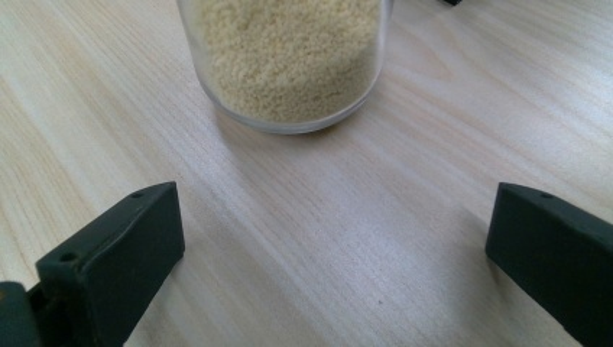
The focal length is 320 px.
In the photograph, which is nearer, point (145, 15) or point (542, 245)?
point (542, 245)

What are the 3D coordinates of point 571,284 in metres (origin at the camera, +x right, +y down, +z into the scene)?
(0.054, 0.022, 0.063)

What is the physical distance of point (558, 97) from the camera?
13.3 cm

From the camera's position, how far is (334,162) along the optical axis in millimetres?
118

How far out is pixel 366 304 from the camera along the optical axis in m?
0.10

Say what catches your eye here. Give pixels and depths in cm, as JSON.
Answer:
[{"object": "jar", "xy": [285, 58], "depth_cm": 9.3}]

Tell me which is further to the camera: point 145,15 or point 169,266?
point 145,15

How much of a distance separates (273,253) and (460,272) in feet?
0.20

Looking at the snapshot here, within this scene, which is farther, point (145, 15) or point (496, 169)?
point (145, 15)

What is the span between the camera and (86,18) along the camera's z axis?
0.515 feet

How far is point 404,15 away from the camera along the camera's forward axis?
158 millimetres

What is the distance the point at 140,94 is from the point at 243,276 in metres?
0.09

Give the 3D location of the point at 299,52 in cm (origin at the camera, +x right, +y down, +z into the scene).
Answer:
(-0.2, -3.5, 9.2)

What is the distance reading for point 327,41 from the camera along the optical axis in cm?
9.2

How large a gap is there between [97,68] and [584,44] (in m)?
0.23

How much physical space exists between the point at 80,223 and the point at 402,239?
0.11m

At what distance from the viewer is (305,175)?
0.12 m

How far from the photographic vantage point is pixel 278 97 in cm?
9.9
